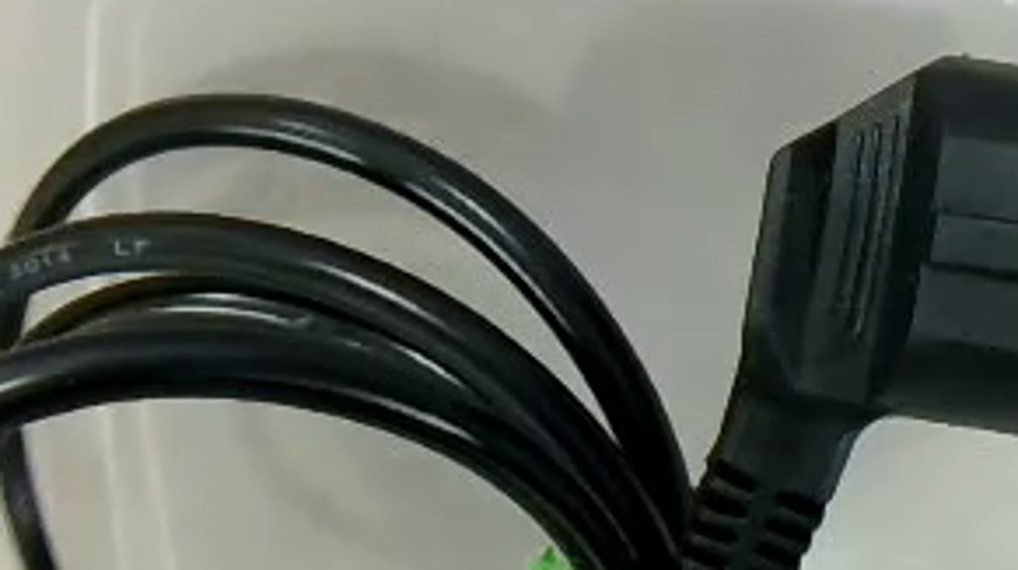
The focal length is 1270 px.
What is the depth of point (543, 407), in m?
0.129
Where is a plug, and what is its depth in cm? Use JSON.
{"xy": [942, 257], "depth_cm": 10.6}
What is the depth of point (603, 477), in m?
0.132
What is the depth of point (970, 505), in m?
0.194
